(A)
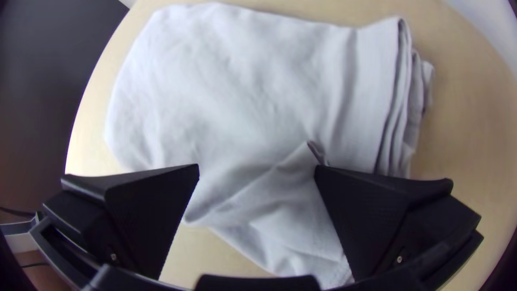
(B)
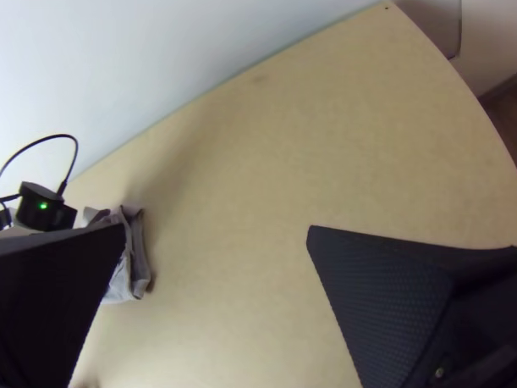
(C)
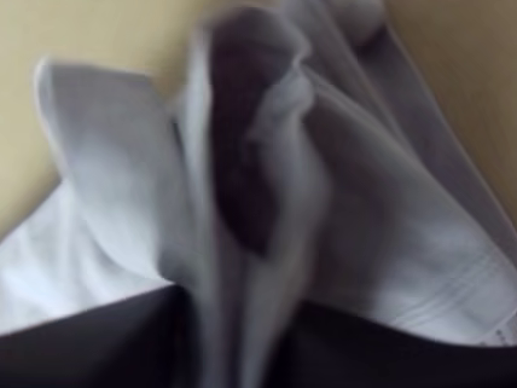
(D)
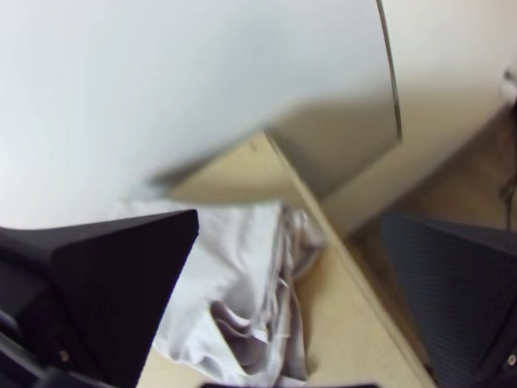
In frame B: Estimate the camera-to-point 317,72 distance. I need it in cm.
45.9 cm
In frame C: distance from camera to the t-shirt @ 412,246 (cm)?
11.9 cm
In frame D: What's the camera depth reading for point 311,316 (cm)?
25.8 cm
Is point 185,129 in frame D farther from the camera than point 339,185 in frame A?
yes
